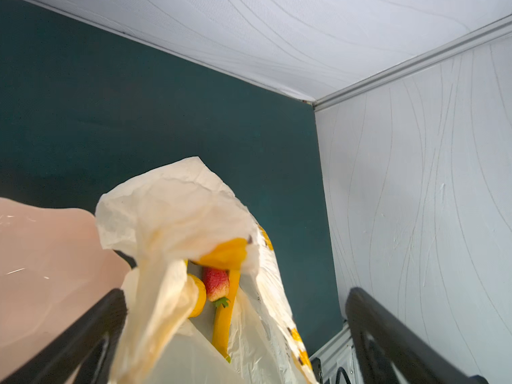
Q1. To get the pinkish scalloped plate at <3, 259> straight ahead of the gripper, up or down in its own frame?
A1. down

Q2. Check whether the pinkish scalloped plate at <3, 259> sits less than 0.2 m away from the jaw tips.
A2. no

